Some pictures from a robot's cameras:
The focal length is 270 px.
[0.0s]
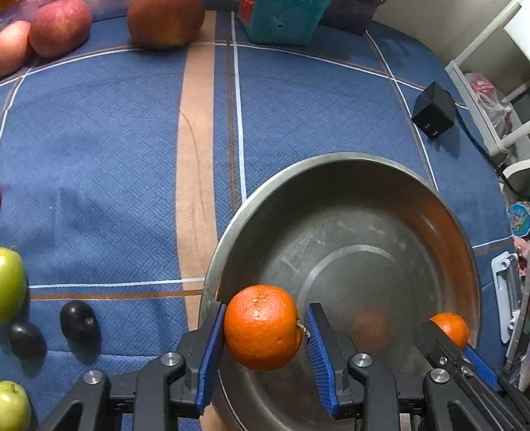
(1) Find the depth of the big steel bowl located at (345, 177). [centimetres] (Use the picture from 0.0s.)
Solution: 18.1
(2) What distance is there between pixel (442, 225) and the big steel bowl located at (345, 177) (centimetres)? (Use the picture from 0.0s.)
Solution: 10.2
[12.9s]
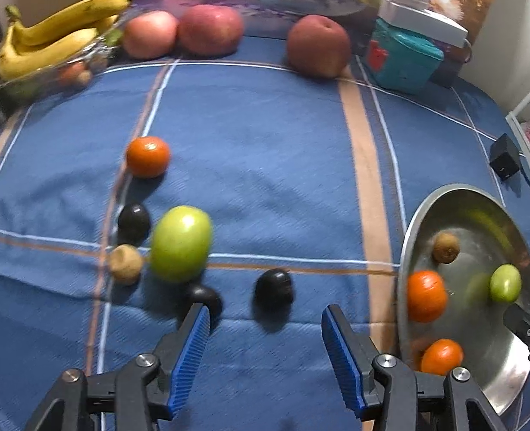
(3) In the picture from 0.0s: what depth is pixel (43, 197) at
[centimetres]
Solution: 14.5
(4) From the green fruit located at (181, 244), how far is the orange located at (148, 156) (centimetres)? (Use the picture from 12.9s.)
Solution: 7.7
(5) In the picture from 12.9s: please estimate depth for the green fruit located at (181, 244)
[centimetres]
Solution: 15.0
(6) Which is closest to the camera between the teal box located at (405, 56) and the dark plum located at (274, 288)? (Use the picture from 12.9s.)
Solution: dark plum
